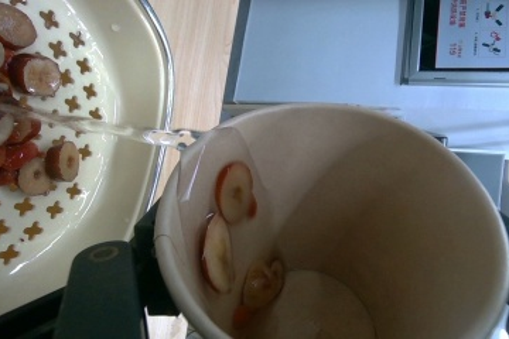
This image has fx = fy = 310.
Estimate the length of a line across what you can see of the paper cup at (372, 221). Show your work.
Physical size ≈ 7.8 cm
Opposite edges: (156, 221), (501, 221)
Apparent size = 501 - 156 = 345 px
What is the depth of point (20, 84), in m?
0.11
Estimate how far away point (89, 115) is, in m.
0.14
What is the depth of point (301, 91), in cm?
155.5
